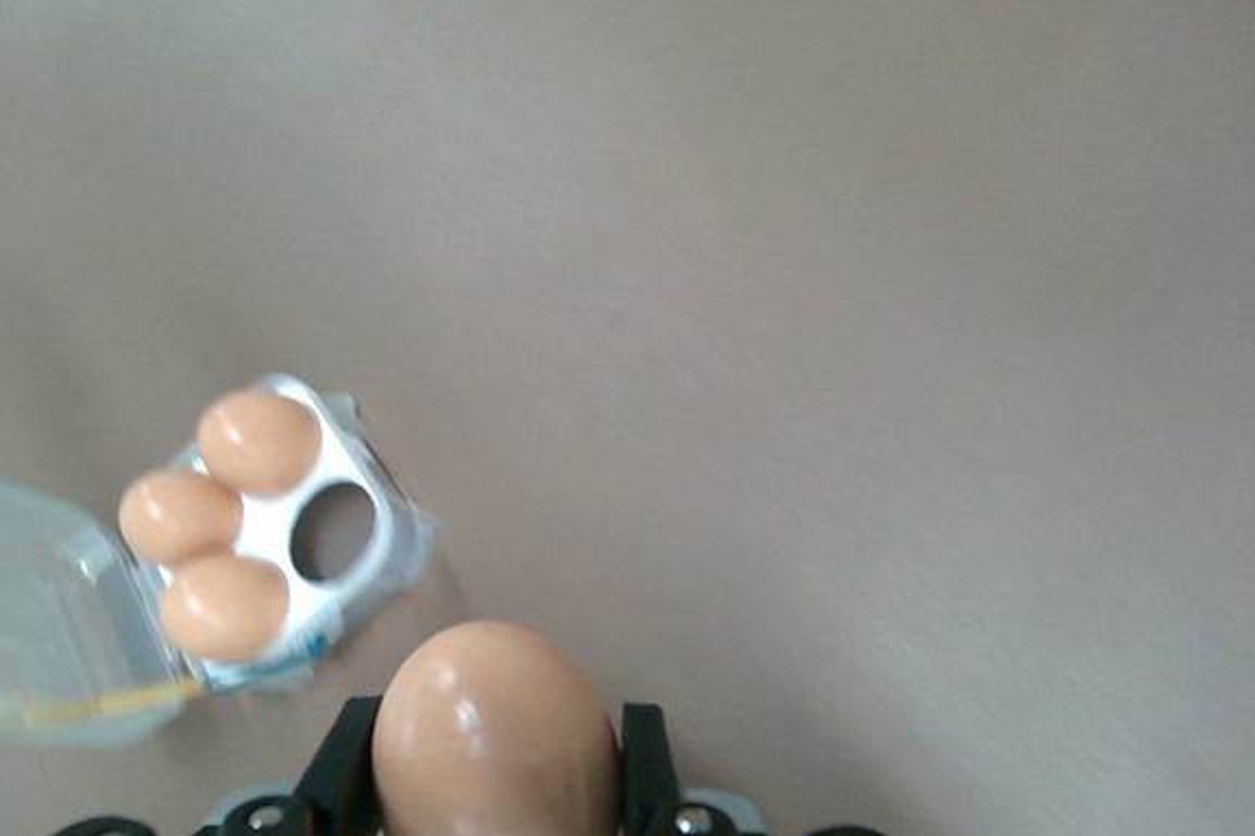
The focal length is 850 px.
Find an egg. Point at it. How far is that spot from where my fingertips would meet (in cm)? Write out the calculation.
Where the fingertips would meet: pixel (507, 749), depth: about 16.4 cm
Egg: pixel (260, 438), depth: about 31.3 cm
Ahead = object depth - fingertip depth = 31.3 - 16.4 = 14.9 cm
Right of the fingertips: about -10.2 cm
Down from the fingertips: about -6.1 cm
Distance = sqrt(ahead^2 + right^2 + down^2) = sqrt(14.9^2 + (-10.2)^2 + (-6.1)^2) = 19.1 cm
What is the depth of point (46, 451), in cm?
43.1
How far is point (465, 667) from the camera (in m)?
0.14
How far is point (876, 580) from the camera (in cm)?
27.3
